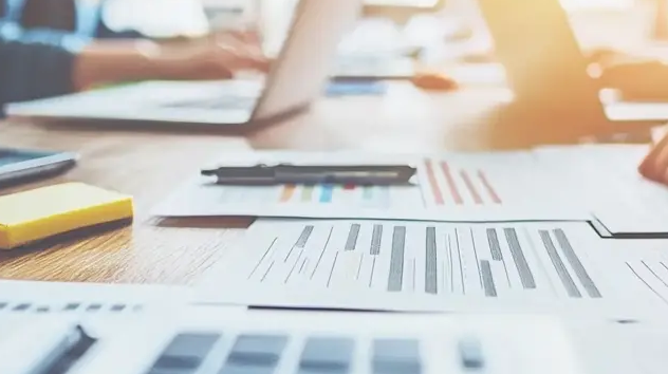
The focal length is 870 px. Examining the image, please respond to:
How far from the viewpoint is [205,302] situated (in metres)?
0.37

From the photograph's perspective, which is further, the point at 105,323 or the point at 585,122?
the point at 585,122

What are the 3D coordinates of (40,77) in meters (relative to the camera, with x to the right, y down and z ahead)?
(-0.39, -0.15, 1.18)

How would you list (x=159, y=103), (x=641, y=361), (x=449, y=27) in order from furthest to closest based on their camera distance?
(x=449, y=27) > (x=159, y=103) > (x=641, y=361)

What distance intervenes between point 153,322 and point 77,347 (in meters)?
0.03

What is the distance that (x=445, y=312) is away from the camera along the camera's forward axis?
0.36 meters

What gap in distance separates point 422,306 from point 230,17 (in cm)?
322

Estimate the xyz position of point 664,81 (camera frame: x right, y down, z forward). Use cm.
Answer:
(51, -16, 130)

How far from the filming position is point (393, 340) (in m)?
0.33

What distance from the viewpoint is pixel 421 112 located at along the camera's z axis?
3.73ft

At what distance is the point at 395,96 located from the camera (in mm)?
1324

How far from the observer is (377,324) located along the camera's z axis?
13.6 inches

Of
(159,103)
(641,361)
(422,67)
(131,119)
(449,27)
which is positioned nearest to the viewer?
(641,361)

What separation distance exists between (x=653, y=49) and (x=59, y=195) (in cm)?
145

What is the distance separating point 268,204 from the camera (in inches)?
22.6

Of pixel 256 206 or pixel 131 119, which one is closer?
pixel 256 206

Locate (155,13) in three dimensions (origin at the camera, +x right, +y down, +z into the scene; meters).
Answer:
(-0.63, -0.62, 3.14)

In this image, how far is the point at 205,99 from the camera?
3.95 ft

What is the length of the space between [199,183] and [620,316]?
37 centimetres

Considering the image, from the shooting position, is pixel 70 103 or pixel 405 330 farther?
pixel 70 103

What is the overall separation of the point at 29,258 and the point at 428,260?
21 cm

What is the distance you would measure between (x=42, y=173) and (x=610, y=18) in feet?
9.90

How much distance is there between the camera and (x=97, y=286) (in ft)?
1.32
